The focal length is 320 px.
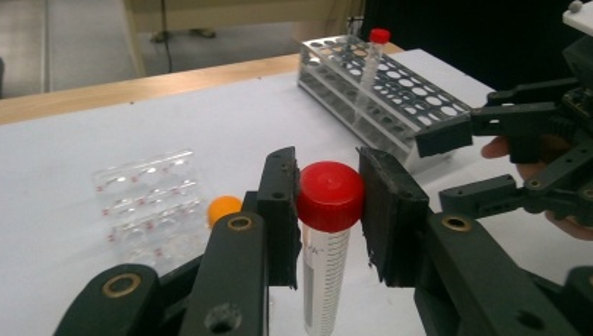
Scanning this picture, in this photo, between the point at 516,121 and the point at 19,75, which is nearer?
the point at 516,121

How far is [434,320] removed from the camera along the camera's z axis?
0.07 m

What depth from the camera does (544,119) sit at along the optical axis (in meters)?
0.20

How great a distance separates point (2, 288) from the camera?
0.796ft

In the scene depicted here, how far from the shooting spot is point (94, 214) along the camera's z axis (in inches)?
11.84

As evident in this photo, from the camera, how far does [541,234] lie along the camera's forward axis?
34.3 cm

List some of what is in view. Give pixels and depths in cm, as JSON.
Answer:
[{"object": "red screw cap", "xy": [330, 197], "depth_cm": 9.1}, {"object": "little", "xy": [371, 63], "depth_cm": 38.8}]

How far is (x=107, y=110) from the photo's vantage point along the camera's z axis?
1.378 ft

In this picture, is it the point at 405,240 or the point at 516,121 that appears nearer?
the point at 405,240

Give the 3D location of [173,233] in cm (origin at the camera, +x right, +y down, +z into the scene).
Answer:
(-8.5, 4.5, 21.8)

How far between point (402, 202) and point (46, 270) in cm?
30.3

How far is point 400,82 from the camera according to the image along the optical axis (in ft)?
1.35

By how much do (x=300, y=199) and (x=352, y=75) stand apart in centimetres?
36.0

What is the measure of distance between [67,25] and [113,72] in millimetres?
816

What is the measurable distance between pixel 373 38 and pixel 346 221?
33.0 cm

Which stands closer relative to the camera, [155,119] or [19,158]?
[19,158]

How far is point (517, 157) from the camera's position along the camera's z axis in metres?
0.23

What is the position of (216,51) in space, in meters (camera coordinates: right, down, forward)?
(-0.534, -0.778, 2.122)
